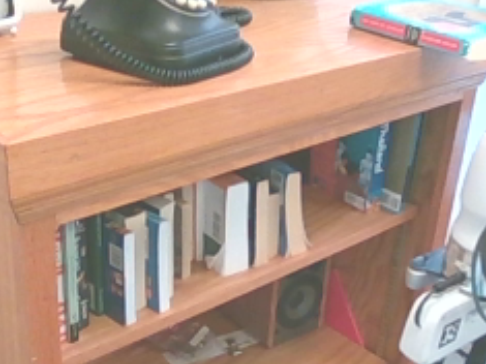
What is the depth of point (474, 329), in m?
0.913
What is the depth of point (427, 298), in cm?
84.4
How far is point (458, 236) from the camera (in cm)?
86.2
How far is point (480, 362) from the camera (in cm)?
98.5
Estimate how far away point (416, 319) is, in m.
0.857
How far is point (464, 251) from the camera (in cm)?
85.6
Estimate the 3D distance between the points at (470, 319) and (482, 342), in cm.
9.6
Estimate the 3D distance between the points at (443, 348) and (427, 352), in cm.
3.0
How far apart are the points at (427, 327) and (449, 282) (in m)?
0.053
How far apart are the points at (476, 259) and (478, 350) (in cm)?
18.2
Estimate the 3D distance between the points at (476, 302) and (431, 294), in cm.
7.1
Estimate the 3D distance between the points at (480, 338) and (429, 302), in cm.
16.7
